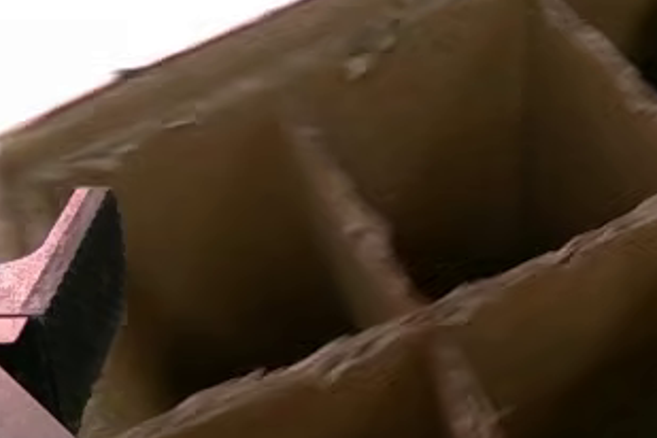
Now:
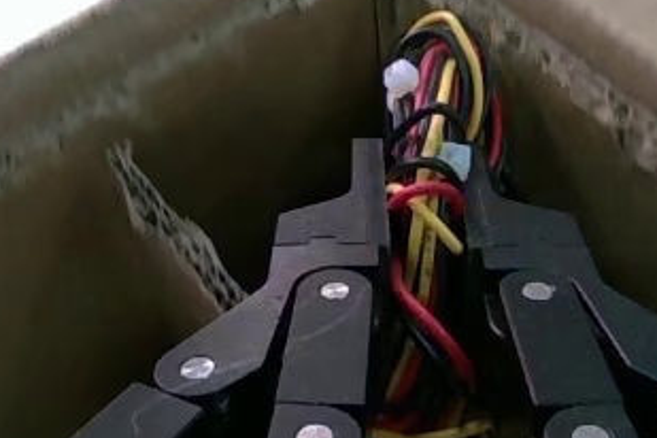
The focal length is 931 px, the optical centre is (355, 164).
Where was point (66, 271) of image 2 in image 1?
[487, 72]
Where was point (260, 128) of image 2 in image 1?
out of view
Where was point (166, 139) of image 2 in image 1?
out of view
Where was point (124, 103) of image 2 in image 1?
out of view
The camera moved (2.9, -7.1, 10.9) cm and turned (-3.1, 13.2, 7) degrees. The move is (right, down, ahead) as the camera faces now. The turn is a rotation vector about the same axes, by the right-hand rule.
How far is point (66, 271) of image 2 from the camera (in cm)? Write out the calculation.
Match in image 1: (487, 72)
Lens distortion: small
With the camera's turn undone = (487, 72) rotated by (3.1, -13.2, -7) degrees = (257, 19)
Parallax in y = 19 − 271 = -252 px
Pixels from centre = 19 − 164 = -145 px
Depth = (focal length × move down − pixels from centre × move ahead) / parallax = (931 × (-7.1) − (-145) × 10.9) / (-252) = (-6610.1 − (-1580.5)) / (-252) = -5029.6 / (-252) = 20.0 cm
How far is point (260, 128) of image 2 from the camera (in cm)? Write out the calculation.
Match in image 1: out of view, so can't triangulate
Depth by eye ≈ 20.9 cm
